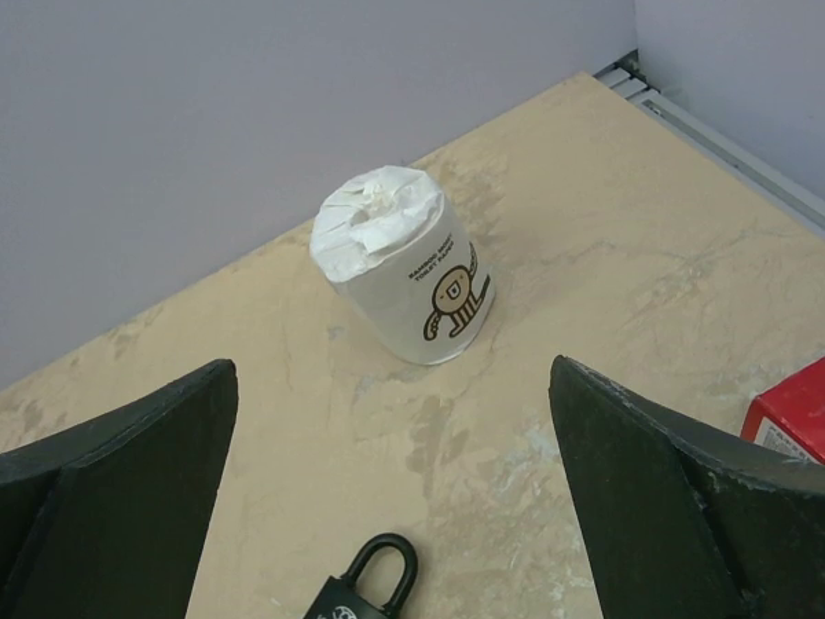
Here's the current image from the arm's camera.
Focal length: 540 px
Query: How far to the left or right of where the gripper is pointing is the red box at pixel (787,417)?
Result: 18.6cm to the right
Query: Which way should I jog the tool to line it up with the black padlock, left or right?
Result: Left
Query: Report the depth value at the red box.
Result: 25.3cm
